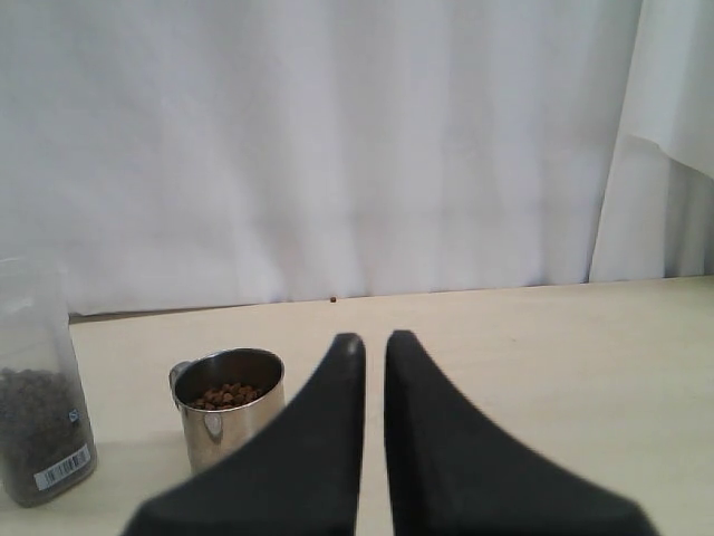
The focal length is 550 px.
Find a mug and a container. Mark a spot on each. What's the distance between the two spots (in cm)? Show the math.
Mug: at (214, 432), depth: about 38.8 cm
Container: at (48, 452), depth: about 40.5 cm
Gap across the image: about 12.7 cm
Depth gap = 40.5 - 38.8 = 1.7 cm
Straight-line distance = sqrt(gap across the image^2 + depth gap^2) = sqrt(12.7^2 + 1.7^2) = 12.8 cm
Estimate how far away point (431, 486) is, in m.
0.06
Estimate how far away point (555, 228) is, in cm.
72.8
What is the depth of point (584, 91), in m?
0.67
